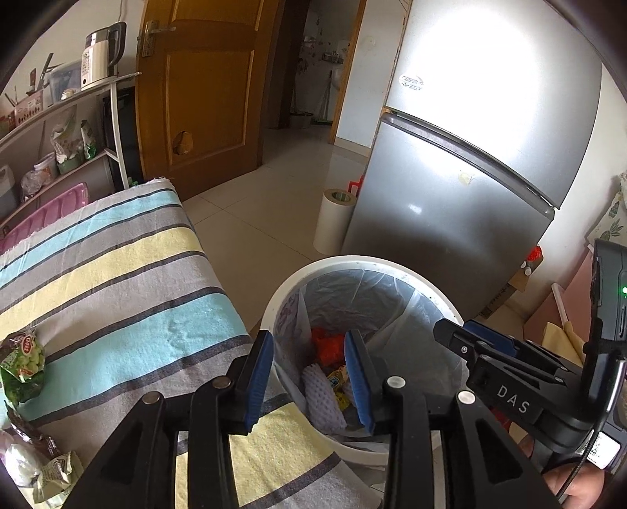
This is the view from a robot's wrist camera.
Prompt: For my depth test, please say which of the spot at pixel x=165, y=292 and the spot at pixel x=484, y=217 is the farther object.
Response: spot at pixel x=484, y=217

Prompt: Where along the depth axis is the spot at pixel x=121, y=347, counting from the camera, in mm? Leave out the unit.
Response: 130

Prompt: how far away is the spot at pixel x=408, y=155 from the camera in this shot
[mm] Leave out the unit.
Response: 471

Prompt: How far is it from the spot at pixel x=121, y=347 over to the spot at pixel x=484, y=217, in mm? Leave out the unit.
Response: 636

